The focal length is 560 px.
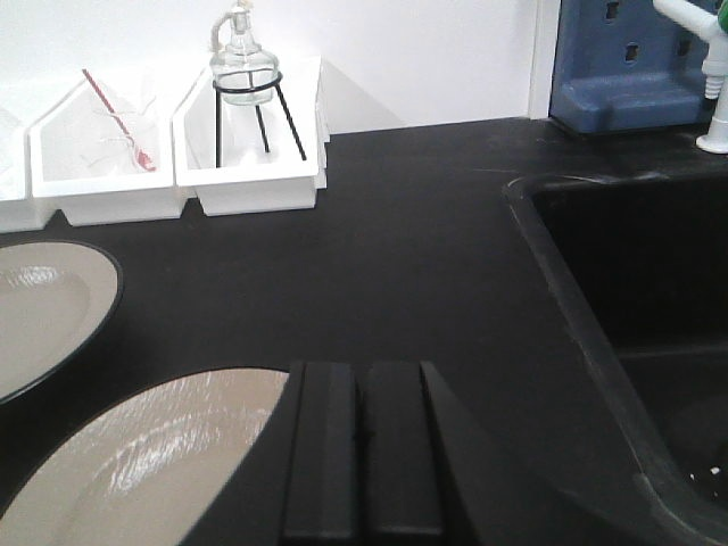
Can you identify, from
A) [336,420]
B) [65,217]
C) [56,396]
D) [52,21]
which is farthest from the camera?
[52,21]

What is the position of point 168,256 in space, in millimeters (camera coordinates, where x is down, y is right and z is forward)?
(0, -203, 594)

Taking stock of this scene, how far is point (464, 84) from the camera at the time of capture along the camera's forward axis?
78.8 cm

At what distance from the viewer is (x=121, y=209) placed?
0.648 m

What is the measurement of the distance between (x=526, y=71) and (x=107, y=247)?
0.580 m

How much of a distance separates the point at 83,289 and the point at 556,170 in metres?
0.523

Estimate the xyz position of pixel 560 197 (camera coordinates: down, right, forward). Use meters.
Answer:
(-0.068, 0.225, 0.646)

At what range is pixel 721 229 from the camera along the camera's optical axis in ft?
2.216

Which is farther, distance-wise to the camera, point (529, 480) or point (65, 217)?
point (65, 217)

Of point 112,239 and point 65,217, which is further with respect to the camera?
point 65,217

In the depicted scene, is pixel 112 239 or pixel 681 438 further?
pixel 681 438

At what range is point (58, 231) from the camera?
2.156ft

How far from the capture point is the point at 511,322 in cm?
46.9

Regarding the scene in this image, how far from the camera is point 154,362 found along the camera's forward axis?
1.542 ft

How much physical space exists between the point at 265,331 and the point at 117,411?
146mm

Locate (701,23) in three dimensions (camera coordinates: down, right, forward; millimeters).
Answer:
(-199, 288, 482)

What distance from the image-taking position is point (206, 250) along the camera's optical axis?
0.598 metres

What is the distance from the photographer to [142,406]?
36.9cm

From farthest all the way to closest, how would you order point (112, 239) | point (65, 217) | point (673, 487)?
point (65, 217), point (112, 239), point (673, 487)

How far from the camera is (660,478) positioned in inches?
13.65

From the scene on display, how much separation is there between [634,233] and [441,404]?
2.153ft

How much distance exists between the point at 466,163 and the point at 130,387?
1.523 ft

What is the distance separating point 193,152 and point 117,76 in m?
0.225
